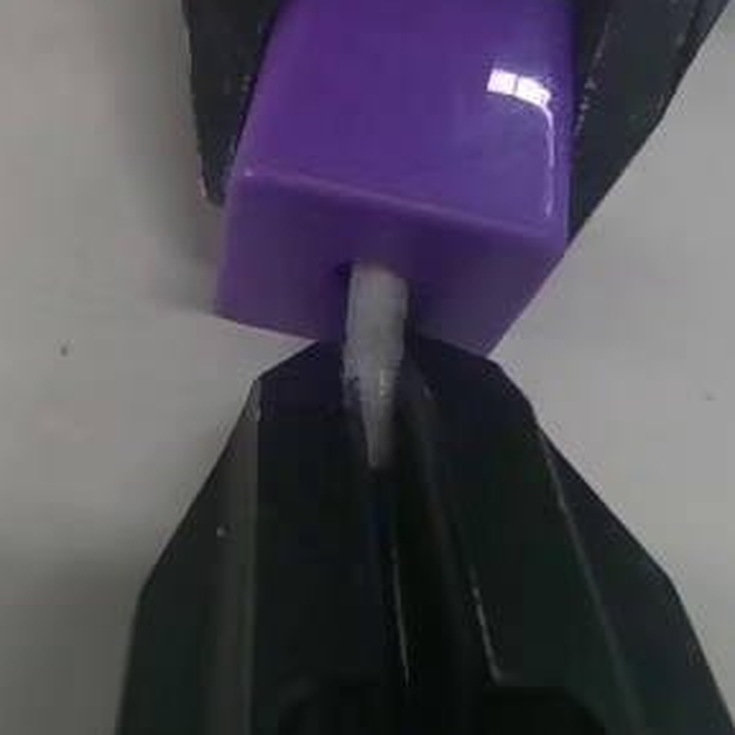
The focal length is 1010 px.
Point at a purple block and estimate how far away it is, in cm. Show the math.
Position in the image: (407, 144)
Edges: (245, 122), (568, 196)
Apparent size = sqrt((568 - 245)**2 + (196 - 122)**2) = 331 px
Real size ~ 2.8 cm
Distance from the camera = focal length * real size / apparent size = 1010 * 2.8 / 331 = 8.5 cm
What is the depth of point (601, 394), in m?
0.103
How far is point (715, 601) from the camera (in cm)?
9.4
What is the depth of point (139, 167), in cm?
11.0
